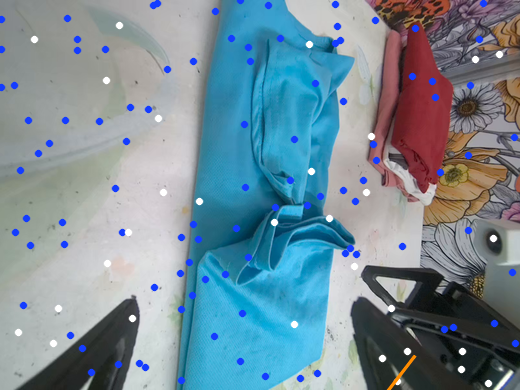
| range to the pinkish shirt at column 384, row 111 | 38 centimetres |
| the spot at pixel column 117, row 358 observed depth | 8 centimetres |
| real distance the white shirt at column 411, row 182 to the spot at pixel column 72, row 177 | 54 centimetres |
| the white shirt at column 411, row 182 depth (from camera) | 47 centimetres |
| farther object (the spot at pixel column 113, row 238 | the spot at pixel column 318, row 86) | the spot at pixel column 318, row 86 |
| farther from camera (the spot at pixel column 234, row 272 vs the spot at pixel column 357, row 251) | the spot at pixel column 357, row 251 |
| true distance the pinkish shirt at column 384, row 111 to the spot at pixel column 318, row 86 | 21 centimetres |
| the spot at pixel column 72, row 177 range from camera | 13 centimetres |
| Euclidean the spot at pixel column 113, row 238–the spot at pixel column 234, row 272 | 9 centimetres |
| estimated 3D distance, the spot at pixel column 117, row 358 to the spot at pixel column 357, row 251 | 38 centimetres |
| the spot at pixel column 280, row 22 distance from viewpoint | 22 centimetres |
